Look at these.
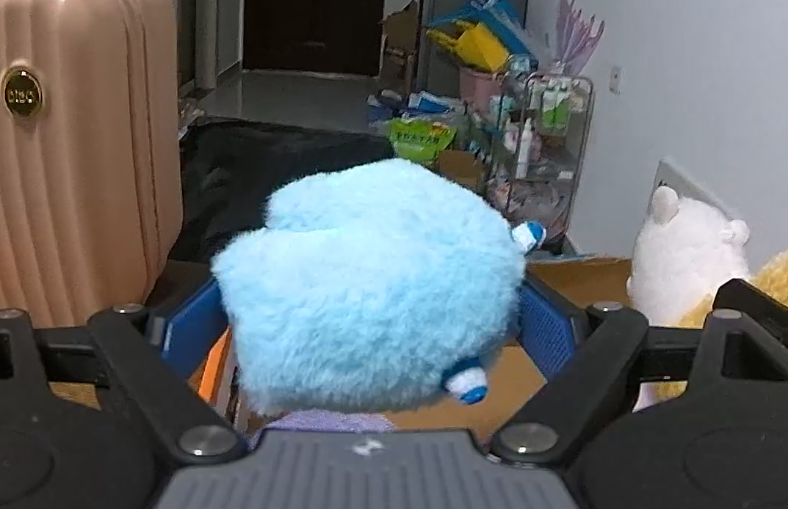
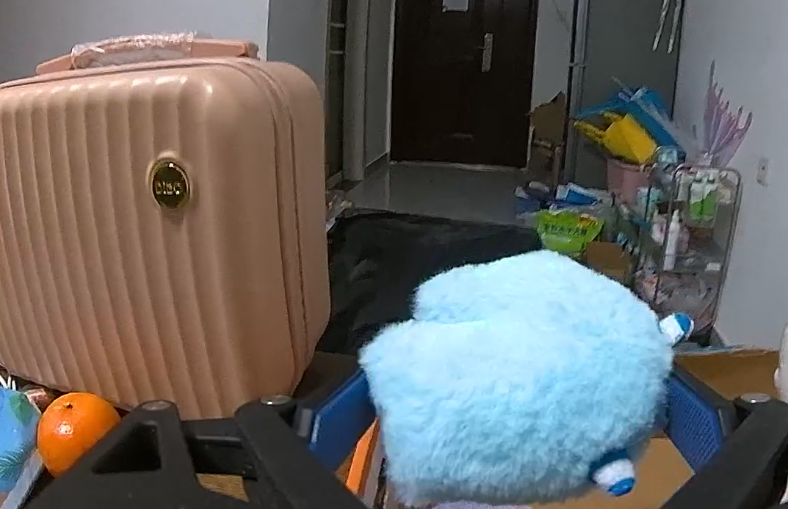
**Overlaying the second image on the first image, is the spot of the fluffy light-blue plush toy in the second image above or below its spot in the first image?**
below

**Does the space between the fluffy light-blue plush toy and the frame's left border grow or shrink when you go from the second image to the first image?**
shrink

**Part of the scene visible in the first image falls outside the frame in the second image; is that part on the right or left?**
right

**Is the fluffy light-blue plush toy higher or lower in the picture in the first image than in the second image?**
higher

